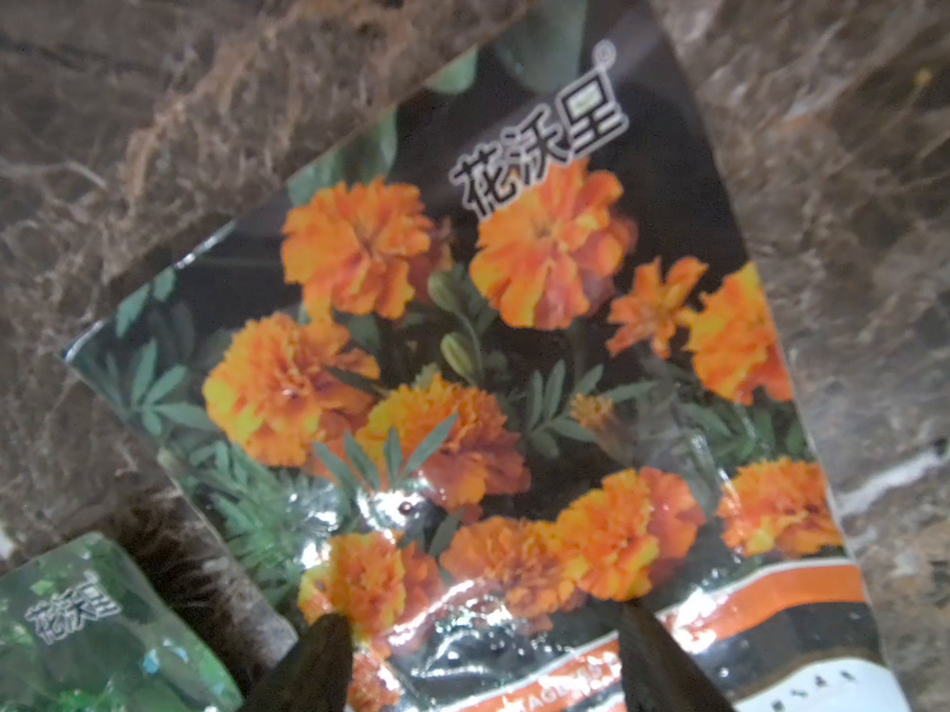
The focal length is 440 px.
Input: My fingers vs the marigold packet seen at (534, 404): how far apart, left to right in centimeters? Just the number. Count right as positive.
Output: 0.9
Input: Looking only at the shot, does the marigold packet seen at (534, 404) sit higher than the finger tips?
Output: yes
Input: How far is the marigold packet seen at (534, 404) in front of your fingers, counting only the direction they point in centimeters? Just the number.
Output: 0.9
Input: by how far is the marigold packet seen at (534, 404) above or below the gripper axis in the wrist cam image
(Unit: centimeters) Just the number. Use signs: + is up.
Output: 4.9
